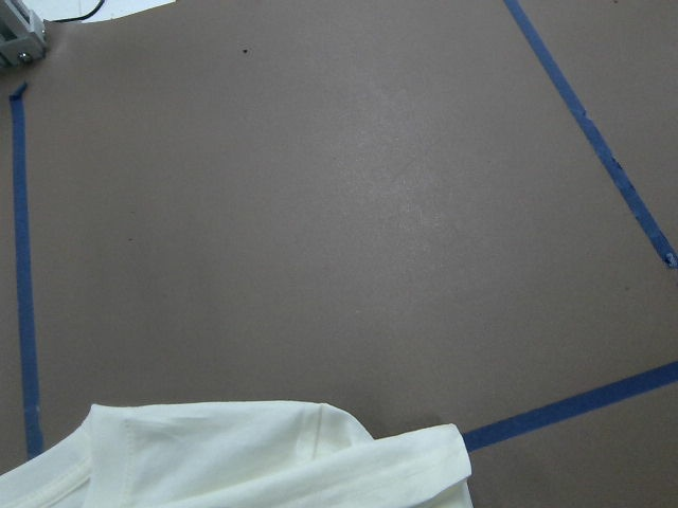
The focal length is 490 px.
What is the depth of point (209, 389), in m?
0.289
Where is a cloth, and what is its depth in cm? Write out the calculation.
Pixel: (210, 454)
Edge pixels: (42, 454), (466, 454)
Size in pixels = 466 - 42 = 424 px
Physical size ≈ 23.8 cm
Depth = focal length · physical size / size in pixels = 490 · 23.8 / 424 = 27.5 cm
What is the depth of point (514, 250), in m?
0.308
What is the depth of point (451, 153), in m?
0.339
